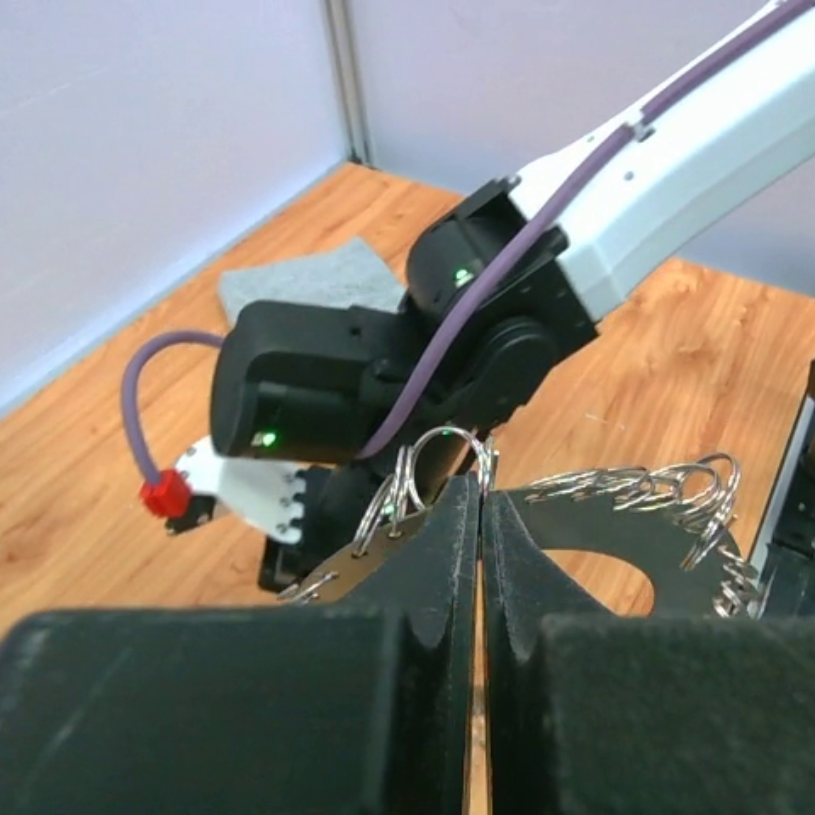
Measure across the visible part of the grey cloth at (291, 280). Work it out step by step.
True size ≈ 19.9 cm
Opposite edges: (217, 286), (390, 273)
Size in pixels = √((390 - 217)² + (286 - 273)²) = 173 px
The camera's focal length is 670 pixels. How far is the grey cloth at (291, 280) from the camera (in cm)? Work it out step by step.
Distance from the camera = focal length × true size / size in pixels = 670 × 19.9 / 173 = 77.1 cm
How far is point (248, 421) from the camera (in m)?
0.274
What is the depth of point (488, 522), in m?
0.115
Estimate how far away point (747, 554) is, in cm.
56.1
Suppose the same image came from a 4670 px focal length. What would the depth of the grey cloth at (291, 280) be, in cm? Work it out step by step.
Distance from the camera = focal length × true size / size in pixels = 4670 × 19.9 / 173 = 537.2 cm
